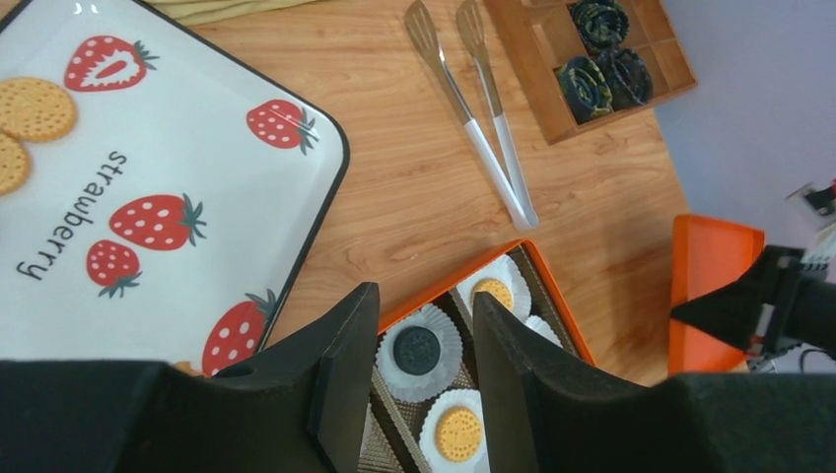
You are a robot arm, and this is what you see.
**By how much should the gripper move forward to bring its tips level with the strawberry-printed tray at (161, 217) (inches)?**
5.7 inches.

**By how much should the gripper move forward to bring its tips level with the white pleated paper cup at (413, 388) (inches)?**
2.5 inches.

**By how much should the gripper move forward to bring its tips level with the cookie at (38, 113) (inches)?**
7.1 inches.

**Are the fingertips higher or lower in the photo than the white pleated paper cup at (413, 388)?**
The fingertips are higher in the photo.

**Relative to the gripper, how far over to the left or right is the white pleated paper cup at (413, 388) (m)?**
0.011 metres to the left, roughly.

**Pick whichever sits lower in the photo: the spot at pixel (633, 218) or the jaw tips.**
The jaw tips are lower in the photo.

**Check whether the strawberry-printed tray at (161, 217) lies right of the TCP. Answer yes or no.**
no

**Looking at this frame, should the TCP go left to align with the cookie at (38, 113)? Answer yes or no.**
yes

